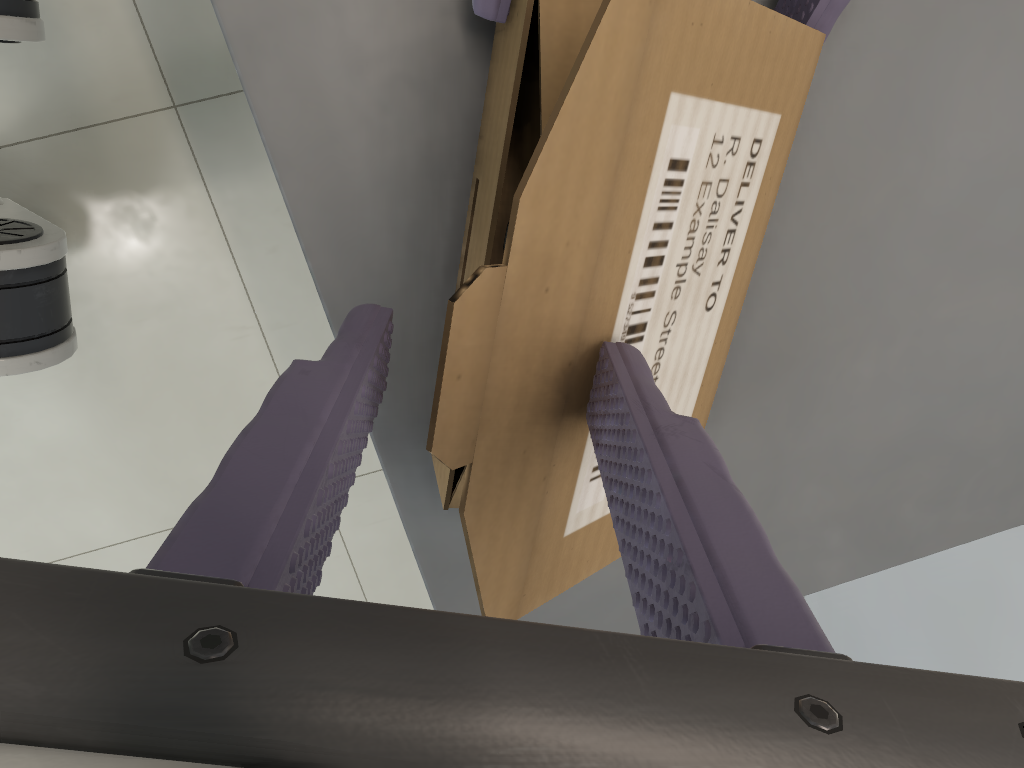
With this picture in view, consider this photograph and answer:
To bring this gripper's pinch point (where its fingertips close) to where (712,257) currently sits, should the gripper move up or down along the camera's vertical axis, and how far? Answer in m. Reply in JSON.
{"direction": "up", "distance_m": 0.035}

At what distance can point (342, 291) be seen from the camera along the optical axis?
28.9 cm

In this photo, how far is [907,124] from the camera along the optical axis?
1.000 ft

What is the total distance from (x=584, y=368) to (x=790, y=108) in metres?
0.112

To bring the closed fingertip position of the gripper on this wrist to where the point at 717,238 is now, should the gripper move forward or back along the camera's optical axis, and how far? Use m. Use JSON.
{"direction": "forward", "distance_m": 0.026}

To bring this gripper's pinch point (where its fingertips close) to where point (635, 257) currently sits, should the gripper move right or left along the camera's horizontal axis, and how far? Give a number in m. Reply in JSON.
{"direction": "right", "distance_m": 0.039}

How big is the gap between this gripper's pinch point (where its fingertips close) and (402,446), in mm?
125

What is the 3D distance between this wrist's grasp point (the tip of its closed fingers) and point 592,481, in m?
0.055

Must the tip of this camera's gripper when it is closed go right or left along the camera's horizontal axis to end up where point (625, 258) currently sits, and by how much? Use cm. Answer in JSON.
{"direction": "right", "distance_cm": 3.6}

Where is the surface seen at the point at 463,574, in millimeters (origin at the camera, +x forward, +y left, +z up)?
(357, 23, -91)

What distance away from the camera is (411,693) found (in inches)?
2.65

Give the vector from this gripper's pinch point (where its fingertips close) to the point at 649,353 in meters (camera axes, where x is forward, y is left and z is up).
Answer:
(0.022, -0.048, 0.004)

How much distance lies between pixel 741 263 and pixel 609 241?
0.274 ft

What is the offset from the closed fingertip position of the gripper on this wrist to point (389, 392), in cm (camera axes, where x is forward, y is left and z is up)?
(10.2, 4.6, -0.9)

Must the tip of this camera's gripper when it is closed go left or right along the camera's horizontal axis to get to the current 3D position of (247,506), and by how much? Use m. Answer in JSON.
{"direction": "left", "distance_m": 0.032}

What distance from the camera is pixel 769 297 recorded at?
12.83 inches

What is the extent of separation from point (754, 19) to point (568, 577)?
6.93 inches

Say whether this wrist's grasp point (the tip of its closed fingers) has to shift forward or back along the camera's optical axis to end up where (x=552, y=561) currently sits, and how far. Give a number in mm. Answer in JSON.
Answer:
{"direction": "forward", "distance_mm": 28}

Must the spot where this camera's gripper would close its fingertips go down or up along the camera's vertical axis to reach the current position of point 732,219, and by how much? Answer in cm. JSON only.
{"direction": "up", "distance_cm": 4.7}

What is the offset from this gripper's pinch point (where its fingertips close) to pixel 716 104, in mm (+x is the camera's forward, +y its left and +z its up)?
(-5, -61, 70)
